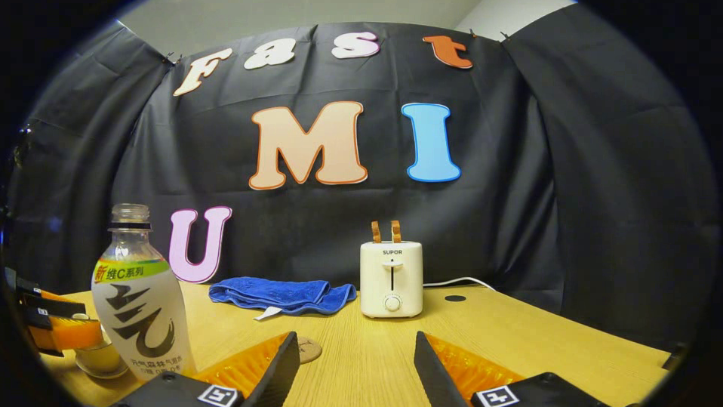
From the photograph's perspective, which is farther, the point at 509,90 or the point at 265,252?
the point at 509,90

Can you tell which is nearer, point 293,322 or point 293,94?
point 293,322

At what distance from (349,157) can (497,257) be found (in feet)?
2.203

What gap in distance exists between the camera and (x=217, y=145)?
0.789 metres

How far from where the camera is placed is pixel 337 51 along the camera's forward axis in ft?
2.757

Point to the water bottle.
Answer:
(142, 306)

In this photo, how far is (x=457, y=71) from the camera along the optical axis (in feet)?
2.881

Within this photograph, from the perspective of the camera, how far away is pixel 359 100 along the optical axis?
79.8 cm

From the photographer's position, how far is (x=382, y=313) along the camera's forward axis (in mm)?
422

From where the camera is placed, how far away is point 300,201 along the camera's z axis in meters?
0.749

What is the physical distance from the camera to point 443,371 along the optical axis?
8.1 cm

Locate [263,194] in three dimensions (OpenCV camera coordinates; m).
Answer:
(-0.326, -0.041, 0.757)

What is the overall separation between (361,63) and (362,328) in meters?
1.014

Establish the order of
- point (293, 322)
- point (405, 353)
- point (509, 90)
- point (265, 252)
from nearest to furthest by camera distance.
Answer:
point (405, 353)
point (293, 322)
point (265, 252)
point (509, 90)

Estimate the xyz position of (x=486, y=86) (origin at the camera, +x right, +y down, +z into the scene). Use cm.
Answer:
(55.2, -62.0, 87.0)

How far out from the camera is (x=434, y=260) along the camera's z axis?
0.747 m

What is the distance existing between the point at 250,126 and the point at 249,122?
0.069 feet

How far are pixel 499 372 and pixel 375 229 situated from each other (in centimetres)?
48.3
